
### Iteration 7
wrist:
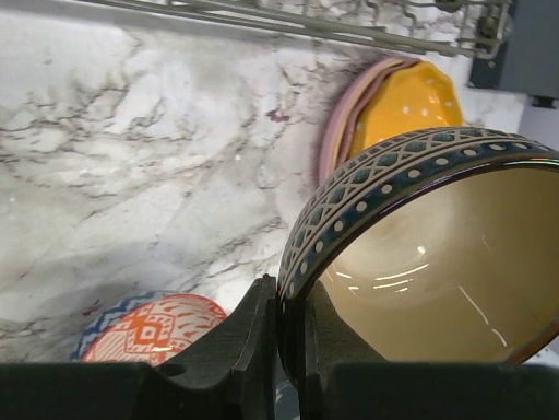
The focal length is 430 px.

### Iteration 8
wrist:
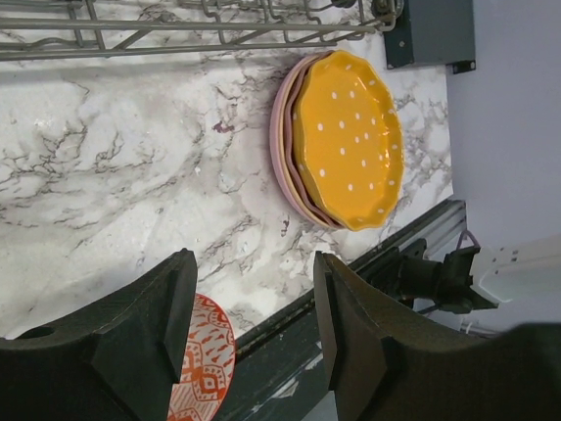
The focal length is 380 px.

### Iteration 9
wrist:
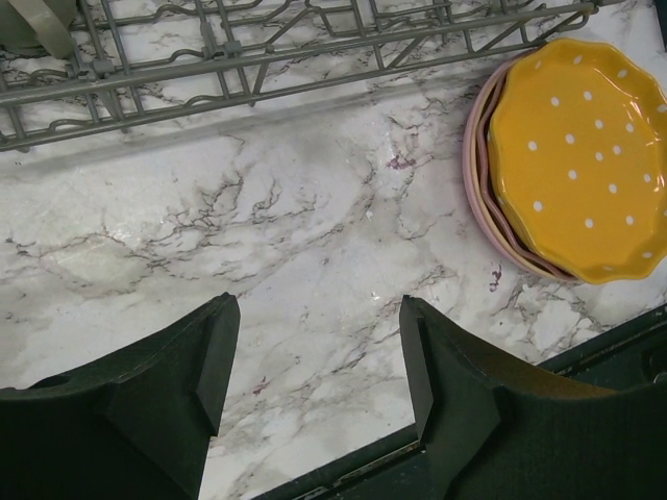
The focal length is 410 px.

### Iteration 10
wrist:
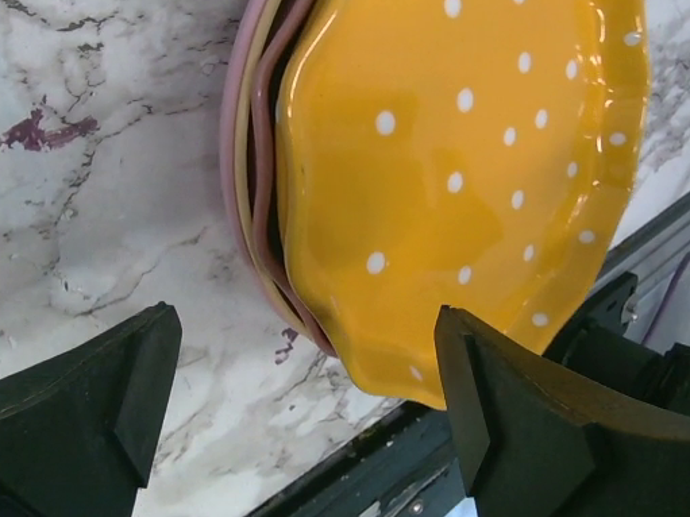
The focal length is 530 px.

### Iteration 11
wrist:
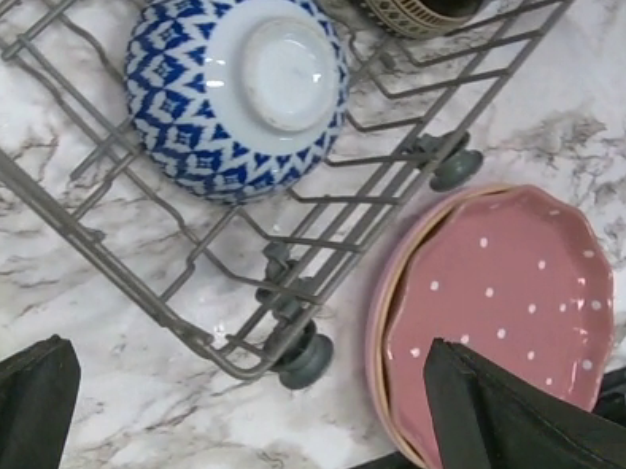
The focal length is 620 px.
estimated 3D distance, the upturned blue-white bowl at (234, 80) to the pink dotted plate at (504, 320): 25.3 centimetres.
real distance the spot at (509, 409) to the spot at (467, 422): 2.3 centimetres.
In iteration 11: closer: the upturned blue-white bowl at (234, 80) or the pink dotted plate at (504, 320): The upturned blue-white bowl.
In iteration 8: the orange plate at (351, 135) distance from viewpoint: 43.9 centimetres.
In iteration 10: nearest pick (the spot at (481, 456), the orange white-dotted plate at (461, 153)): The spot at (481, 456).
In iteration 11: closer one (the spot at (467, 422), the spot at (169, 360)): The spot at (467, 422).
